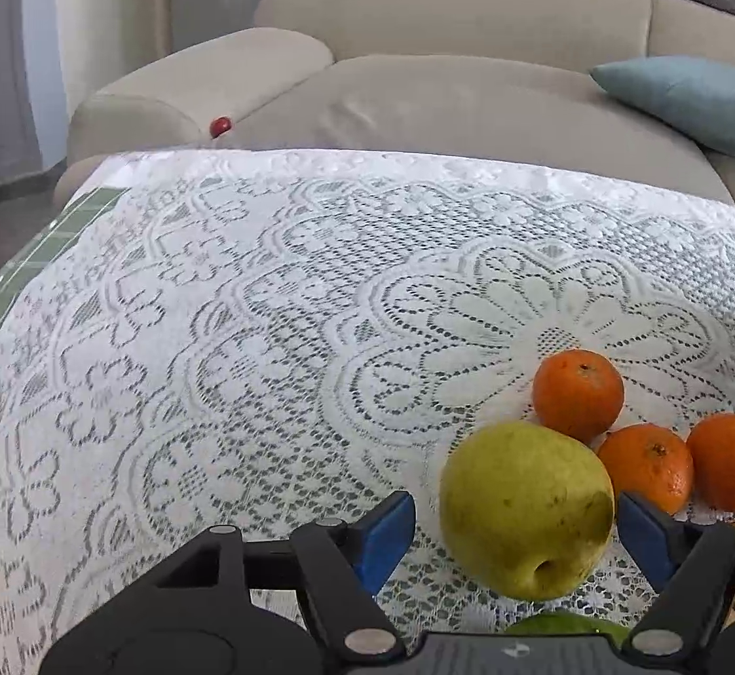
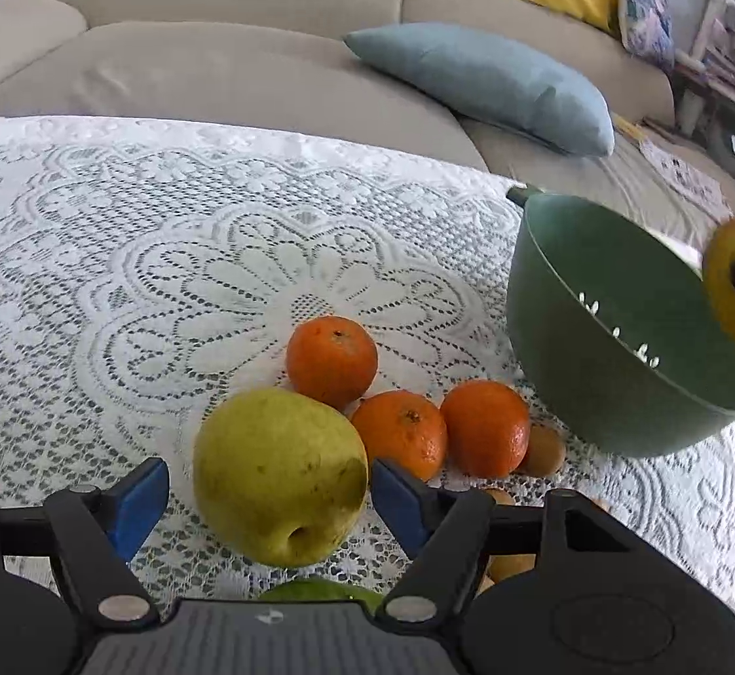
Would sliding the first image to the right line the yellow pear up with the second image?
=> no
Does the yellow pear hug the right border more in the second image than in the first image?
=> no
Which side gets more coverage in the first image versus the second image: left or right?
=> left
